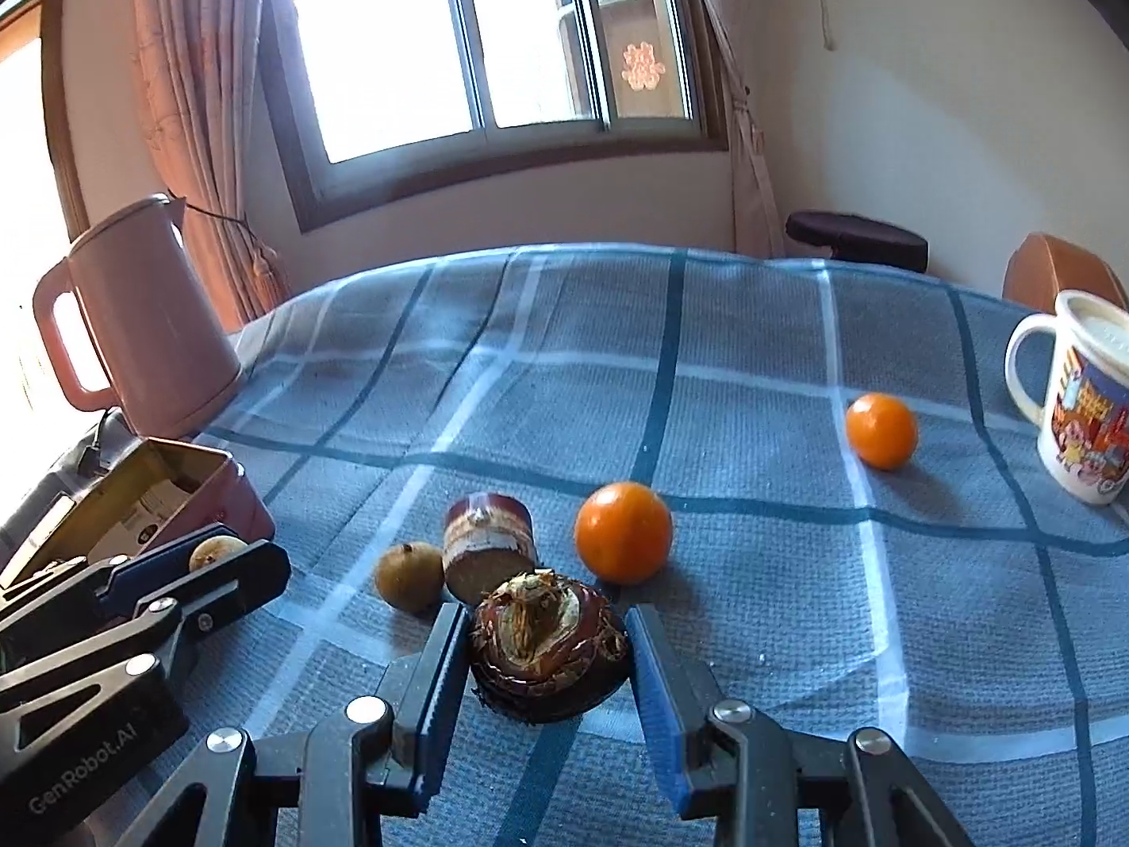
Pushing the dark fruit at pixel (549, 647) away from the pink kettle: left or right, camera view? Right
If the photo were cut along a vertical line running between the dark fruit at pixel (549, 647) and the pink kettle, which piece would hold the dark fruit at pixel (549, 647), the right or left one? Right
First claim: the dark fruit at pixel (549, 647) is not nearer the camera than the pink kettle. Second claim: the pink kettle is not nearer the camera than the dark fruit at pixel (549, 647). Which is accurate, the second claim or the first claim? The second claim
